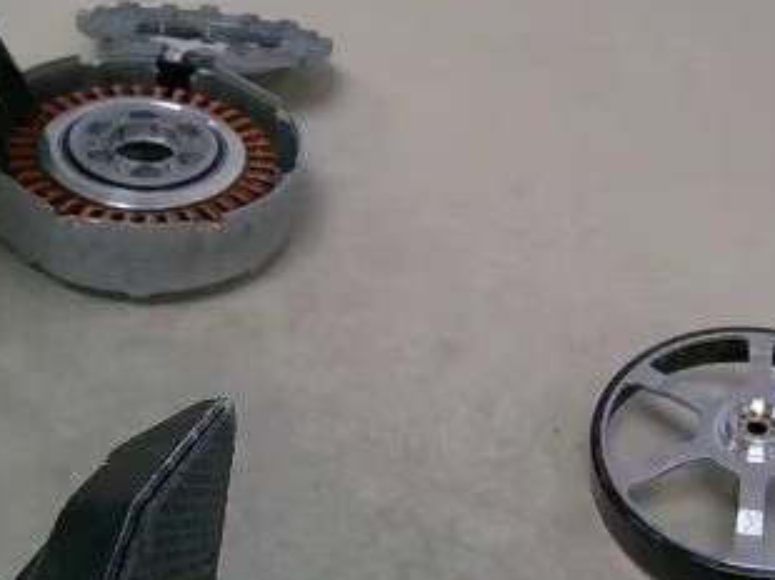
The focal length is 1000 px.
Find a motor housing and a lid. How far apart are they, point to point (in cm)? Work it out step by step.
Motor housing: pixel (138, 176), depth ≈ 28.5 cm
Lid: pixel (203, 31), depth ≈ 36.2 cm
Offset in the image plane ≈ 6.2 cm
Depth offset = 36.2 - 28.5 = 7.7 cm
Distance = √(offset in the image plane² + depth offset²) = √(6.2² + 7.7²) = 9.9 cm
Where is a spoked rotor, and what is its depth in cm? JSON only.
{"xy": [751, 466], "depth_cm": 23.7}
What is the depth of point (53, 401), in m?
0.24
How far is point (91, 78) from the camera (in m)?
0.32
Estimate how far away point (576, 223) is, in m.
0.35
